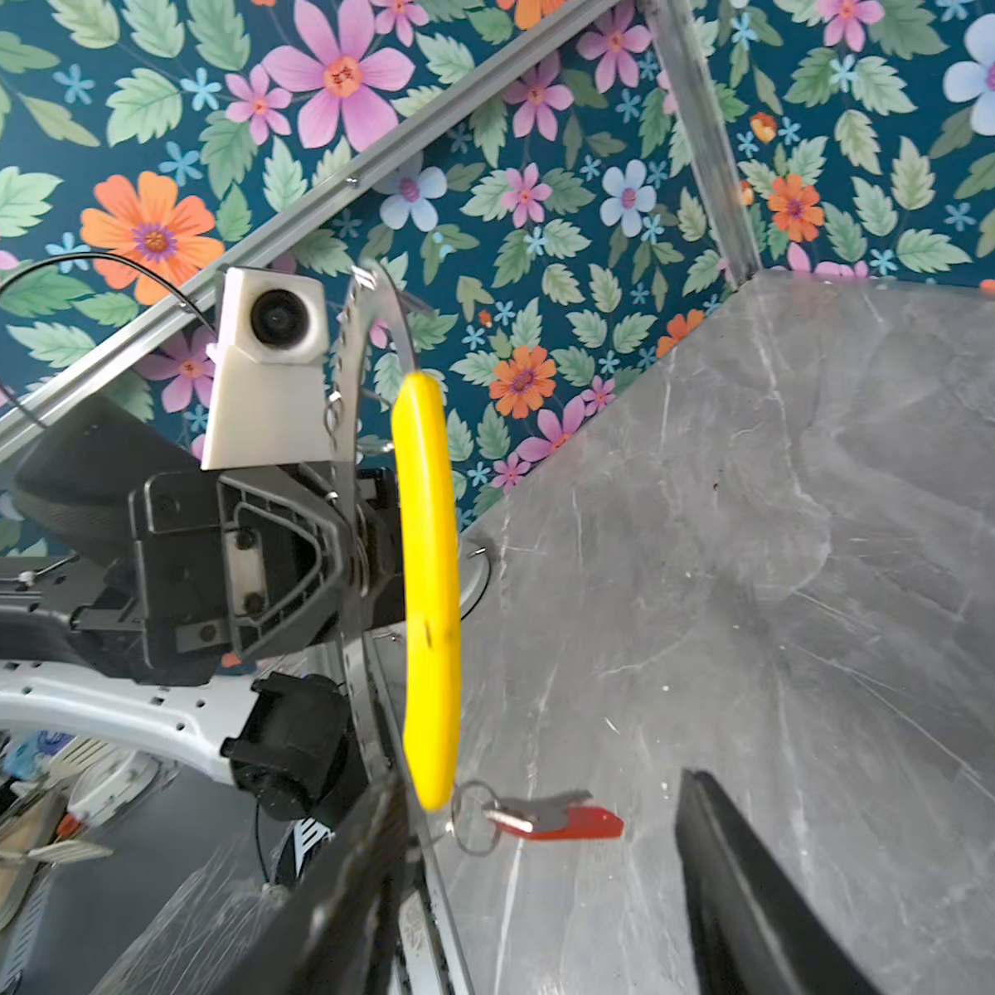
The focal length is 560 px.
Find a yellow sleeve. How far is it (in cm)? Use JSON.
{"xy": [428, 585], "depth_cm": 10.2}
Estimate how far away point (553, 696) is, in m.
0.494
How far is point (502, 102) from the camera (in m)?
0.666
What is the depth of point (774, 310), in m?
0.728
